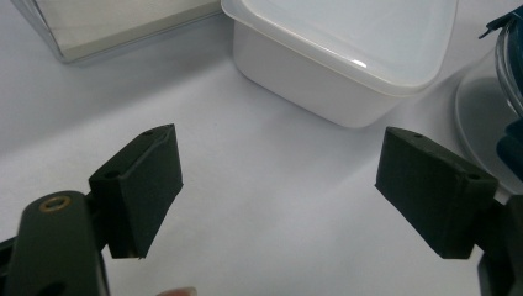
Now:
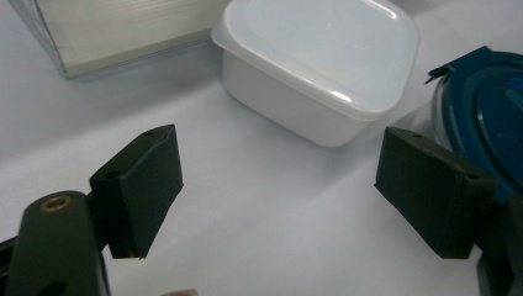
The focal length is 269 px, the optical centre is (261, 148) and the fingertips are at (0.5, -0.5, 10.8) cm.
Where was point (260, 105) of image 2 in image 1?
[277, 84]
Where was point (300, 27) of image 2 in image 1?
out of view
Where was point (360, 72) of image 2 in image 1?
[391, 40]
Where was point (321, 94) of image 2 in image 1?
[347, 67]
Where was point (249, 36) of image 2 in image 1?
[265, 3]
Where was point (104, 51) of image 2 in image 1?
[103, 30]
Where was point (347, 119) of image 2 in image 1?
[376, 95]
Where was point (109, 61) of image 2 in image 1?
[108, 41]
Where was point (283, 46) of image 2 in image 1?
[302, 13]
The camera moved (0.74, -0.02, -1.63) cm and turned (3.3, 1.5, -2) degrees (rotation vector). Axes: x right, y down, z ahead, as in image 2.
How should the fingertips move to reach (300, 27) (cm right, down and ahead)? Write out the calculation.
Match in image 1: out of view, so can't triangulate
Estimated depth ≈ 17.2 cm
Right of the camera = (x - centre x) · depth / focal length = (300 - 261) · 17.2 / 269 = 2.5 cm
Down from the camera = (y - centre y) · depth / focal length = (27 - 148) · 17.2 / 269 = -7.7 cm
From the fingertips = (right, down, depth) - fingertips = (2.5, -7.7, 17.2) - (0.5, -0.5, 10.8) = (2.0, -7.2, 6.4) cm
Would closing now pinch that exact spot? no
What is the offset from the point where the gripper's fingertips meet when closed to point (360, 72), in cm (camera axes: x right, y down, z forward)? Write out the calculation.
Match in image 1: (391, 40)
Lens distortion: small
With the camera's turn undone = (391, 40) rotated by (-3.3, -1.5, 2) degrees = (383, 63)
Disparity in x = 383 - 360 = 23 px
Pixels from centre = 383 - 261 = 122 px
Depth = (focal length · move right - pixels from centre · move ahead) / disparity = (269 · 0.74 - 122 · (-1.63)) / 23 = (199.06 - (-198.86)) / 23 = 397.92 / 23 = 17.3 cm
Right of the camera = (x - centre x) · depth / focal length = (360 - 261) · 17.3 / 269 = 6.4 cm
Down from the camera = (y - centre y) · depth / focal length = (72 - 148) · 17.3 / 269 = -4.9 cm
From the fingertips = (right, down, depth) - fingertips = (6.4, -4.9, 17.3) - (0.5, -0.5, 10.8) = (5.9, -4.4, 6.5) cm
Would closing now pinch that exact spot? no
